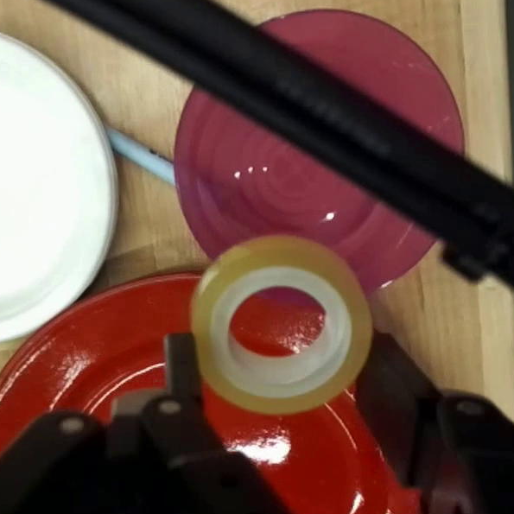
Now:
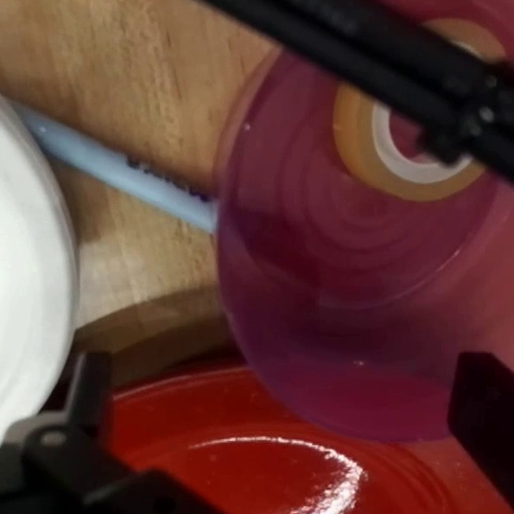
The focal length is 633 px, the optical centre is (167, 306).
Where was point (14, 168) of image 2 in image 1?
[88, 137]
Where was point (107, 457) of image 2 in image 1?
on the gripper
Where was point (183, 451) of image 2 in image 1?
hidden
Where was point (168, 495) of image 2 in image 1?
on the gripper
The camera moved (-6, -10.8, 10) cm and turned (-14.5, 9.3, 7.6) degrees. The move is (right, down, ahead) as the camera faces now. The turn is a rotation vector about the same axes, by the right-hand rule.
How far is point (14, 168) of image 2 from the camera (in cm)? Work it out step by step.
Match in image 1: (88, 137)
Lens distortion: small
With the camera's turn undone = (88, 137) rotated by (14.5, -9.3, -7.6) degrees = (-72, -41)
Shift in y = -41 - 168 = -209 px
Pixels from centre = -41 - 306 = -347 px
Depth = (focal length * move down - pixels from centre * move ahead) / shift = (633 * (-10.8) - (-347) * 10) / (-209) = (-6836.4 - (-3470)) / (-209) = -3366.4 / (-209) = 16.1 cm
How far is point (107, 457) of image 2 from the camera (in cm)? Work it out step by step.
Match in image 1: it moves with the camera, so can't triangulate
Depth: about 10.9 cm
